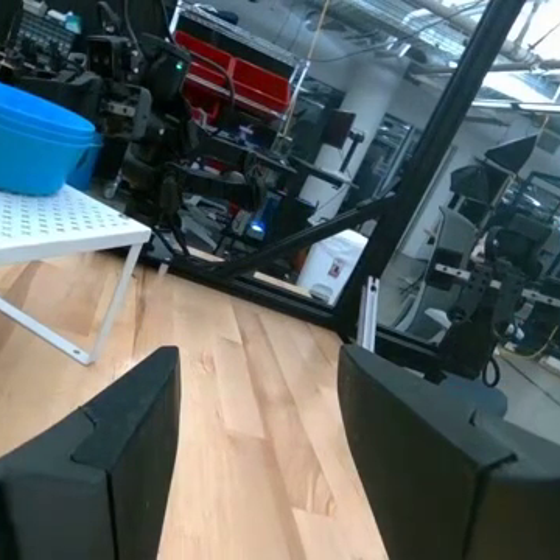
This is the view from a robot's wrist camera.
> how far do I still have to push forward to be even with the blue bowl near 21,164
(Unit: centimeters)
Approximately 24.8 centimeters.
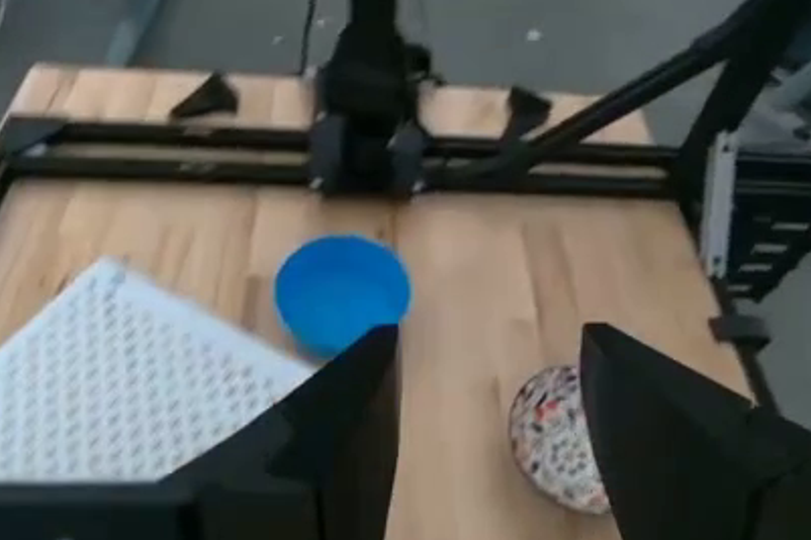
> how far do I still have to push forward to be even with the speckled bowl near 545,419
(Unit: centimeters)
Approximately 33.3 centimeters.
